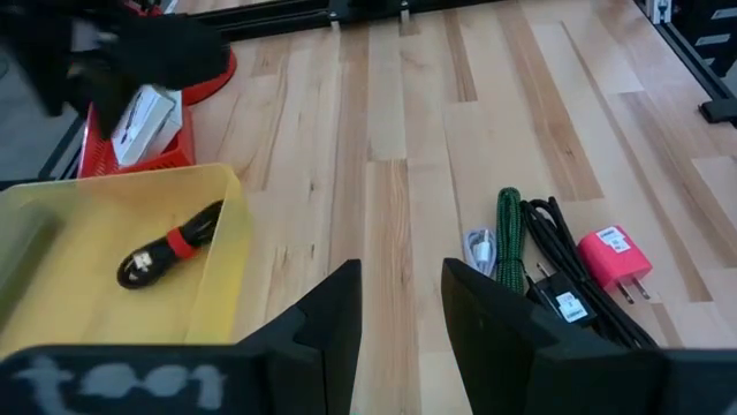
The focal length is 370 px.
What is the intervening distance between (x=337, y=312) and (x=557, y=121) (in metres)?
0.410

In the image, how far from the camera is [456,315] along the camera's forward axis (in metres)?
0.092

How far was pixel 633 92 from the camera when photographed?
1.347 feet

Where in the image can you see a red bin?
[115,144]

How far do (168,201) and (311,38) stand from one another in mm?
344

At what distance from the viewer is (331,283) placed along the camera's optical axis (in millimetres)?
87

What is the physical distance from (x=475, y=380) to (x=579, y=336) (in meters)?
0.028

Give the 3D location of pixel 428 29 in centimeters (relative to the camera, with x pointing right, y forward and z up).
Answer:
(8.5, 54.3, 26.6)

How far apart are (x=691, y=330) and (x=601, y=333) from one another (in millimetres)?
71

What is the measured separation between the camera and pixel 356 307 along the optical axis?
88 mm

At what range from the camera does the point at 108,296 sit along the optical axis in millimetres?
360

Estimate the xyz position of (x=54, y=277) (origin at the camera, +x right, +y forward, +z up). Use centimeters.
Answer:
(-32.7, 38.1, -6.8)

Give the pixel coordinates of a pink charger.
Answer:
[614, 255]

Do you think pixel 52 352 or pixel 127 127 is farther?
pixel 127 127

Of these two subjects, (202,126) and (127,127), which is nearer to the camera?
(127,127)

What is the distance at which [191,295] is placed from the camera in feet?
1.138

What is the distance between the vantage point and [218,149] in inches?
18.25

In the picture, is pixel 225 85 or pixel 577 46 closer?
pixel 577 46

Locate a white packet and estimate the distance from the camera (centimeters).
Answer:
(142, 117), 39.2 centimeters

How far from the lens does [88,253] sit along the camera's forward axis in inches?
15.48

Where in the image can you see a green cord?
(508, 227)
